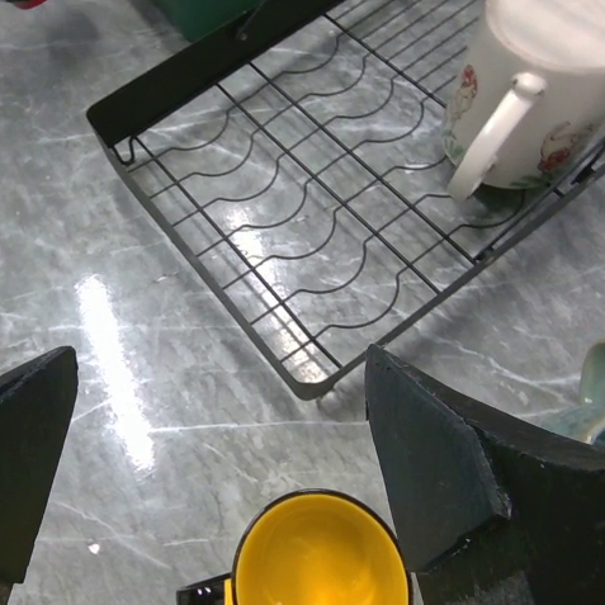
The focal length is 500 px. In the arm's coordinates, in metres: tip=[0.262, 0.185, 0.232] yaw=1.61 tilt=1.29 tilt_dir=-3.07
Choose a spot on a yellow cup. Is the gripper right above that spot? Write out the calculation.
Yellow cup: pixel (321, 554)
Spot straight below the gripper: (269, 450)
Offset right in the picture ~ 0.032 m
Offset up in the picture ~ -0.066 m
Picture right, in the arm's axes = (cos(yaw), sin(yaw)) = (cos(1.61), sin(1.61)) = (-0.039, 0.999)
Picture up, in the arm's axes = (-sin(yaw), cos(yaw)) = (-0.999, -0.039)
Move = offset right * picture right + offset up * picture up = 0.032 * (-0.039, 0.999) + (-0.066) * (-0.999, -0.039) = (0.065, 0.035) m
Target = tip + move = (0.262, 0.185) + (0.065, 0.035) = (0.327, 0.220) m
Length of the move = sqrt(0.065**2 + 0.035**2) = 0.074 m
Lined up (within 0.02 m)? 0.074 >= 0.02, so no
